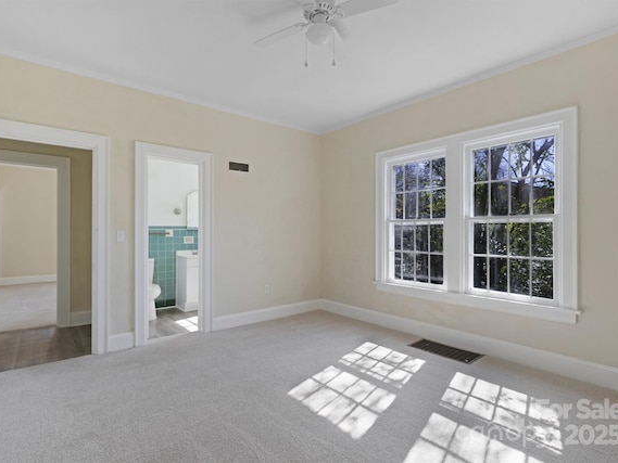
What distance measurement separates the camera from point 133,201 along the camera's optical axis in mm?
3669

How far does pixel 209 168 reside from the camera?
4253 mm

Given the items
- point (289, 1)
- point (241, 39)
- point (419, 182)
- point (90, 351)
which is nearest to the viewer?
point (289, 1)

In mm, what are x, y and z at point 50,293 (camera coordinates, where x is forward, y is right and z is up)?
(6848, -5200, -1246)

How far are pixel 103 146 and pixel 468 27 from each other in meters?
3.49

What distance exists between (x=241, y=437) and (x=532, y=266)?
2.91 m

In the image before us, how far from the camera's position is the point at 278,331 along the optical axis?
14.0 feet

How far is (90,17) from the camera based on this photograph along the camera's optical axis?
2547mm

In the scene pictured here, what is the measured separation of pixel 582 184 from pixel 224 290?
3831mm

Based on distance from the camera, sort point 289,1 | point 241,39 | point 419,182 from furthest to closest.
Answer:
point 419,182 > point 241,39 > point 289,1

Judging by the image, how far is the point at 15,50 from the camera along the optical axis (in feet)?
9.78

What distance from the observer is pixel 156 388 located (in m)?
2.72

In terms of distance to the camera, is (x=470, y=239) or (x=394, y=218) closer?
(x=470, y=239)

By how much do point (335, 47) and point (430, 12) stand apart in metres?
0.75

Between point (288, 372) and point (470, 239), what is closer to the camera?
point (288, 372)

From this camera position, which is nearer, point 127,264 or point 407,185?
point 127,264

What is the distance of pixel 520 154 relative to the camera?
11.1 ft

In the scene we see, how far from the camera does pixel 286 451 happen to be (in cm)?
197

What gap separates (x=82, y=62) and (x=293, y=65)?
1985 millimetres

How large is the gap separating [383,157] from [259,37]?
2247mm

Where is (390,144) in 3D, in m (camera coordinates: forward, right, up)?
(4.44, 1.03, 1.10)

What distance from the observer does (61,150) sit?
14.8 ft

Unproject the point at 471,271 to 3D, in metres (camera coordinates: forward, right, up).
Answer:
(3.74, 1.73, -0.43)
